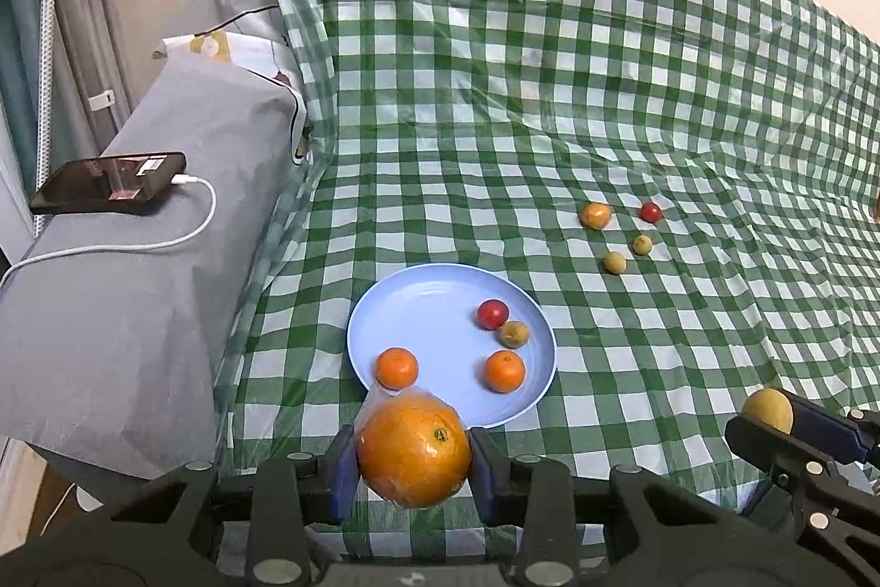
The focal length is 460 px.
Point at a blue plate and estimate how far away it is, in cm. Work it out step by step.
Pixel: (423, 309)
Opposite edges: (358, 303), (552, 378)
Span in the image = √((552 − 358)² + (378 − 303)²) = 208 px
Actual span ≈ 19.7 cm
Depth = focal length × actual span ÷ span in the image = 460 × 19.7 ÷ 208 = 43.6 cm
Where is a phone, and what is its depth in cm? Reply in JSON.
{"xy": [130, 183], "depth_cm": 32.4}
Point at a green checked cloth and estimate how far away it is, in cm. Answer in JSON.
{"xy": [502, 71], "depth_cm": 65.0}
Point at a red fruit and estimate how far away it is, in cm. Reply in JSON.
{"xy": [492, 315], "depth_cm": 45.0}
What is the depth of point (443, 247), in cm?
53.8
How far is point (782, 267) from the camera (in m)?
0.554
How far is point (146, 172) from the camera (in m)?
0.333
